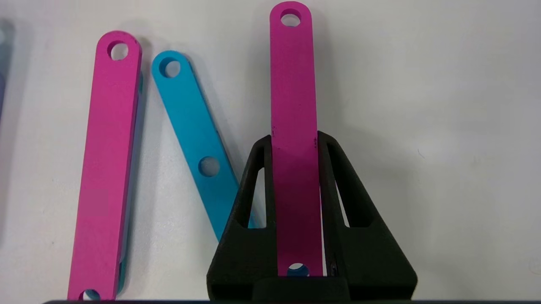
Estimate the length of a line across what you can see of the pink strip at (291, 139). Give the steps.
True span ~ 2.0 cm
Opposite edges: (271, 140), (317, 138)
Apparent span = sqrt((317 - 271)**2 + (140 - 138)**2) = 46 px
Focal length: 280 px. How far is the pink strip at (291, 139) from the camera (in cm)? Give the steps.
Depth = focal length * true span / apparent span = 280 * 2.0 / 46 = 12.2 cm
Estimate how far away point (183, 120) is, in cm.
13.0
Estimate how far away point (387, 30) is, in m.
0.141
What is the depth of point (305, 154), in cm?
12.2
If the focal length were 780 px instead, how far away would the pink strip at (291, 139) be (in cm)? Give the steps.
Depth = focal length * true span / apparent span = 780 * 2.0 / 46 = 33.9 cm
